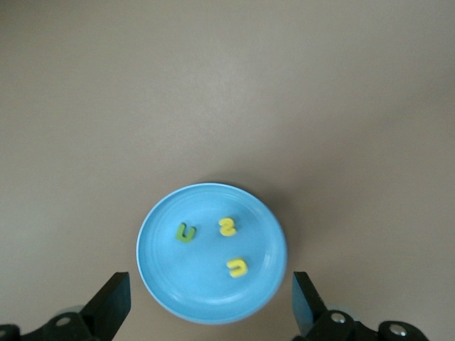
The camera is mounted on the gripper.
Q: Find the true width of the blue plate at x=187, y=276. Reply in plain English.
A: Looks like 199 mm.
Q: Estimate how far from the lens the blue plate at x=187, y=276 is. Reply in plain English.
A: 389 mm, roughly.
